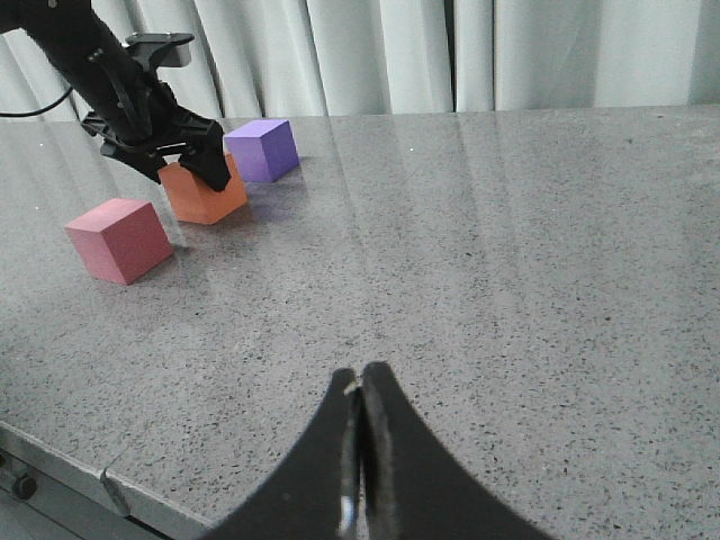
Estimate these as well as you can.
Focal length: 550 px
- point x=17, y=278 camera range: 56.9 cm.
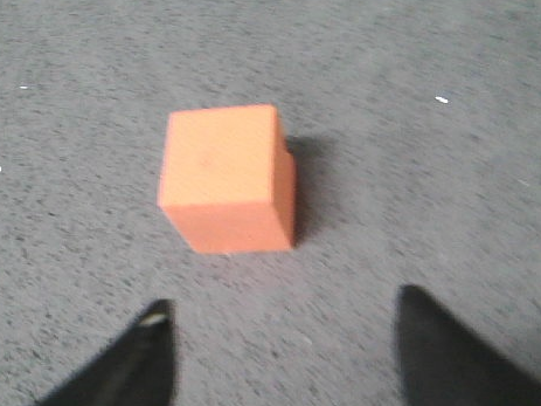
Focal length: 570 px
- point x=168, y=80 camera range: 40.7 cm.
